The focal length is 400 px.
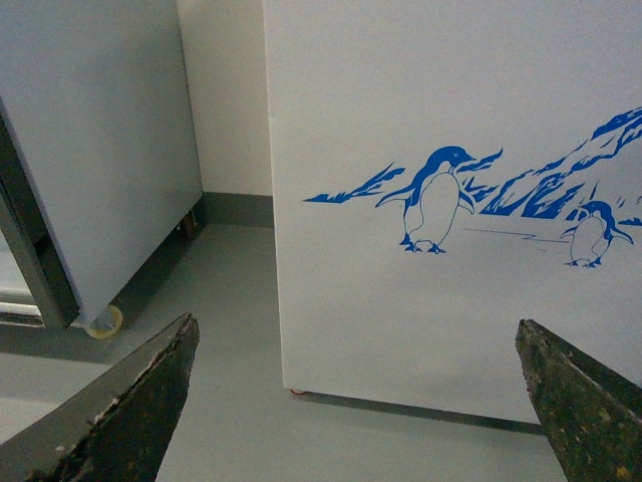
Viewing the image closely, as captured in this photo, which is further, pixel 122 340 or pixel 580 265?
pixel 122 340

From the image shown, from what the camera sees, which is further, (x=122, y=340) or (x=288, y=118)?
(x=122, y=340)

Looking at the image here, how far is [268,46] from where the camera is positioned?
0.38 m

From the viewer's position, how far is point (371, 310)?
52.2 cm

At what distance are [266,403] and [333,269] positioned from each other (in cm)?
30.7

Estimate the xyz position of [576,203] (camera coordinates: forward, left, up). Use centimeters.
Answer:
(40.3, -26.0, 4.4)

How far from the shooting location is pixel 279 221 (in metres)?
0.48

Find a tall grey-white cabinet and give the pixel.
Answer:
[95,151]

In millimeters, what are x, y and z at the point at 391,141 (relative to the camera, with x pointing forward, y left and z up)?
(397, -70, 105)

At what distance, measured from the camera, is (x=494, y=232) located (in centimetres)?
43.6

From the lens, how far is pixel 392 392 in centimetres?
60.7

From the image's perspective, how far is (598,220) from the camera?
0.41m

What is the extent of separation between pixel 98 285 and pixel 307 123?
533 millimetres

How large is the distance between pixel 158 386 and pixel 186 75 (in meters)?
1.03

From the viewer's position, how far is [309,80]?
0.38 meters

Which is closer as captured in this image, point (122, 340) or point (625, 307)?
point (625, 307)

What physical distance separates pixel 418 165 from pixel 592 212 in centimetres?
18.4

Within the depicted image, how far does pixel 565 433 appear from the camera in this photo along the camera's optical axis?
0.08 m
